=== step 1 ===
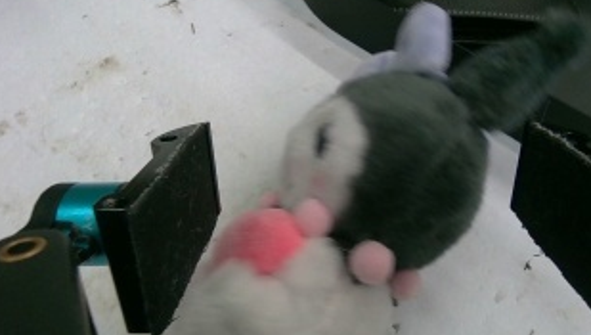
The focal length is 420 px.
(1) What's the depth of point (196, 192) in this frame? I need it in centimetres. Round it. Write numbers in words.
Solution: Ten centimetres
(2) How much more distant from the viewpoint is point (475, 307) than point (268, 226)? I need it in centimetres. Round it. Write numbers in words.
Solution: Three centimetres
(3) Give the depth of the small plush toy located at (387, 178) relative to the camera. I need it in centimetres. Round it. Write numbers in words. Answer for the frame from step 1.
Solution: Ten centimetres
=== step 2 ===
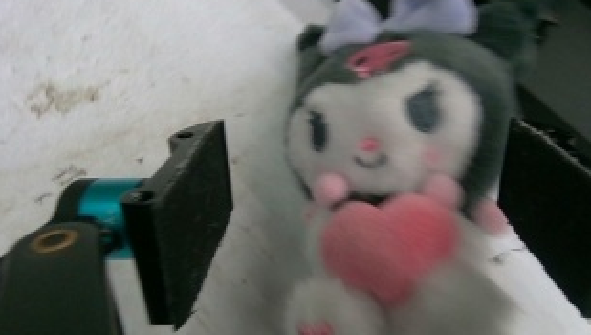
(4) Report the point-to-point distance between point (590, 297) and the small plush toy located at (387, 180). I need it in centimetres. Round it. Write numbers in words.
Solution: Four centimetres
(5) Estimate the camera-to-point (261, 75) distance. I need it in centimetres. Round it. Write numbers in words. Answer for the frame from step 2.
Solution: Seventeen centimetres
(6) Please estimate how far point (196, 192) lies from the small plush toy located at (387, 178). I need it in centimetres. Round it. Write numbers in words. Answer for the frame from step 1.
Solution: Five centimetres
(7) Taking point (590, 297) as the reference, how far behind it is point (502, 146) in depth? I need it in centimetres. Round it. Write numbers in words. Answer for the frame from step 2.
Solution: Two centimetres
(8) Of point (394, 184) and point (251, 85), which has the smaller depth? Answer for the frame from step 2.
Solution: Point (394, 184)
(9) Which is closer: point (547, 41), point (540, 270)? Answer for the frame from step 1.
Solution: Point (547, 41)
